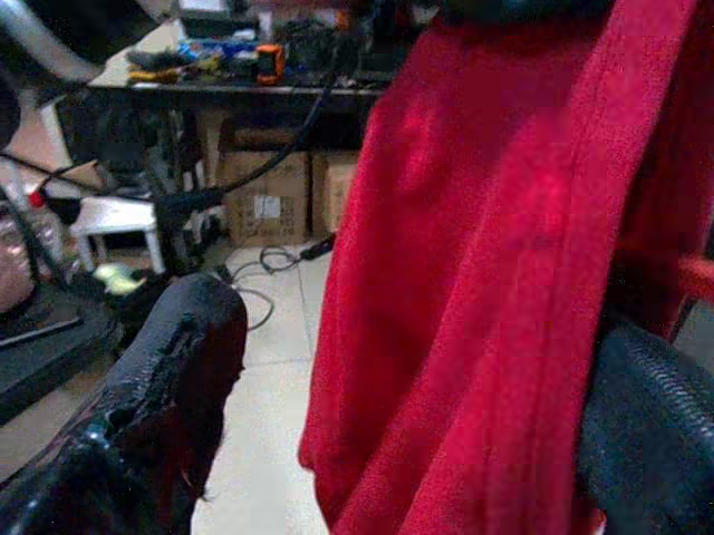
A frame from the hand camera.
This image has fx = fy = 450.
Seen from the camera, the spot at pixel <613, 61> lies at a depth of 0.07 meters.
In this image, the depth of the spot at pixel <646, 126> is roughly 0.06 meters.
In terms of distance to the camera, between the spot at pixel <112, 38> and the spot at pixel <576, 120> the larger belongs to the spot at pixel <112, 38>.
The camera is separated from the spot at pixel <582, 246> by 0.07 meters.
The spot at pixel <132, 399> is at a depth of 0.06 meters.
Measured from the camera, the spot at pixel <578, 192> is 0.07 meters away.
